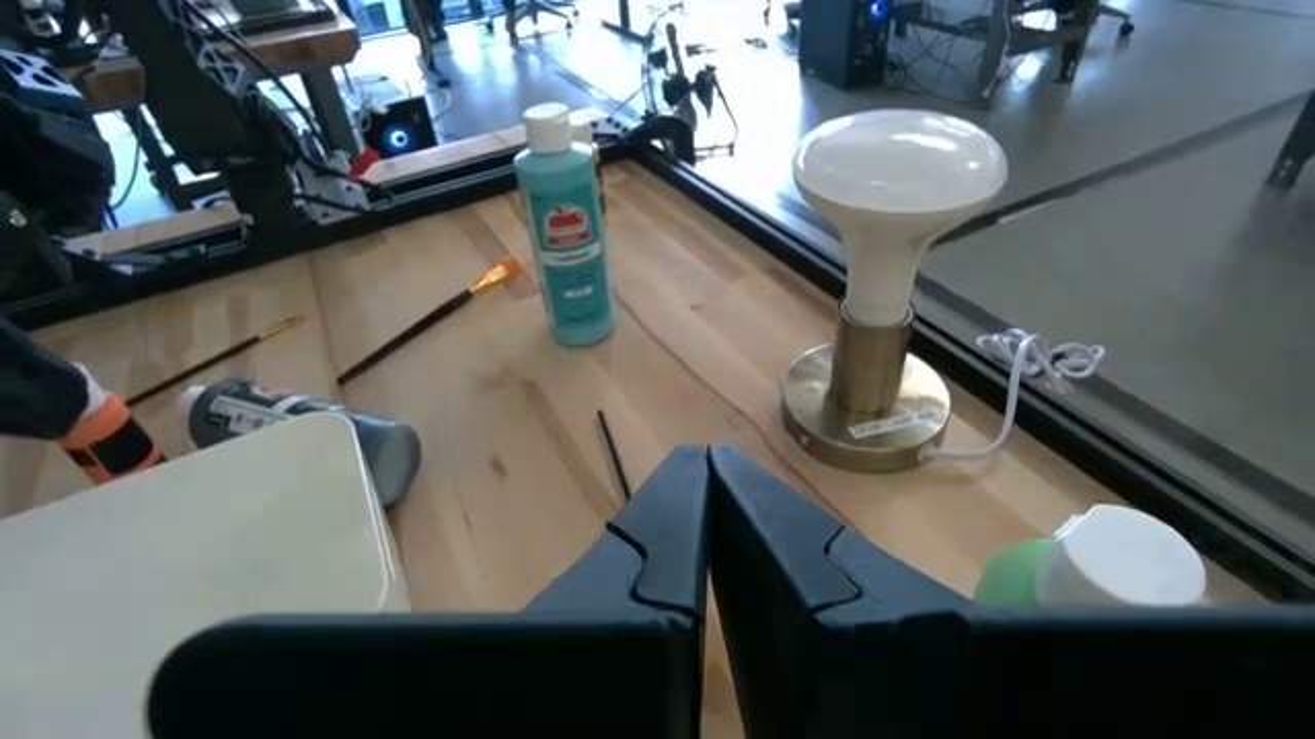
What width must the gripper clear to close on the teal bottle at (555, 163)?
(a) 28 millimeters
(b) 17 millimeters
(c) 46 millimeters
c
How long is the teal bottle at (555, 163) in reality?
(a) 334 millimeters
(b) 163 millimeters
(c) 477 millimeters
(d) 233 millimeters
b
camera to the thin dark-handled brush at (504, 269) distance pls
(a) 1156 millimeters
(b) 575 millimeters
b
